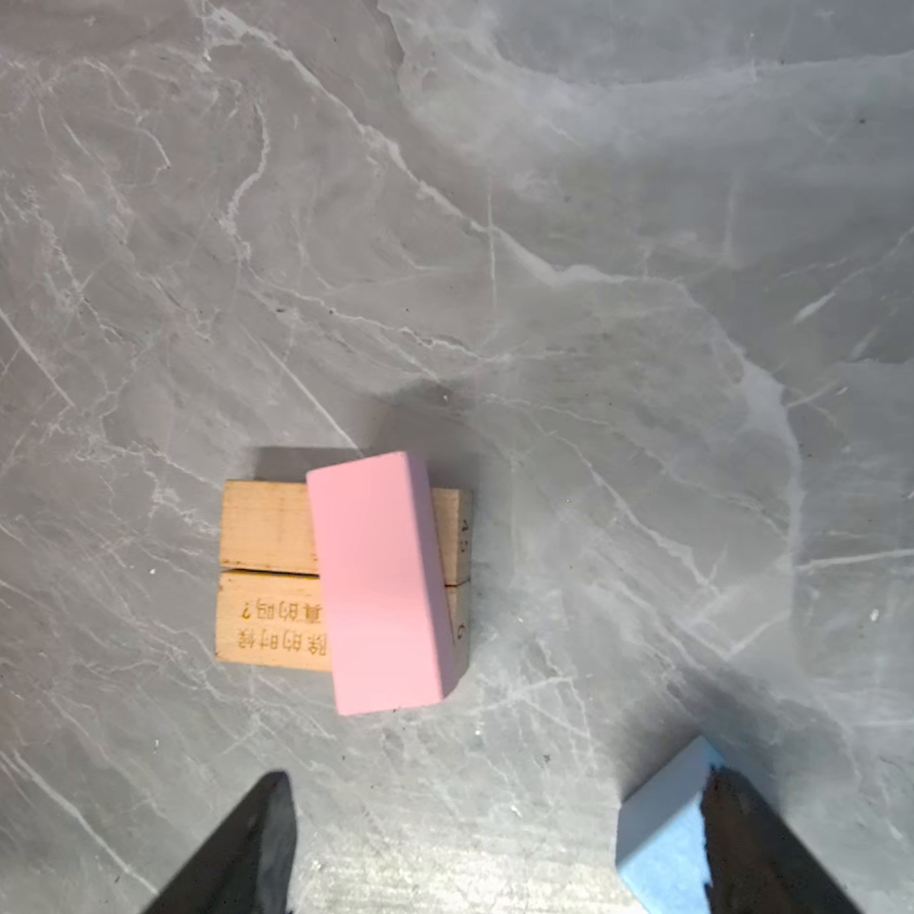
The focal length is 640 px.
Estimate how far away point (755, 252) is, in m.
0.17
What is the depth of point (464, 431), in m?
0.19
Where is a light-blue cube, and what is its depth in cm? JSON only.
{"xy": [662, 862], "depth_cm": 14.3}
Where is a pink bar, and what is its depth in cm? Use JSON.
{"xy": [399, 665], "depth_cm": 16.1}
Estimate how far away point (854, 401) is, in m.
0.17
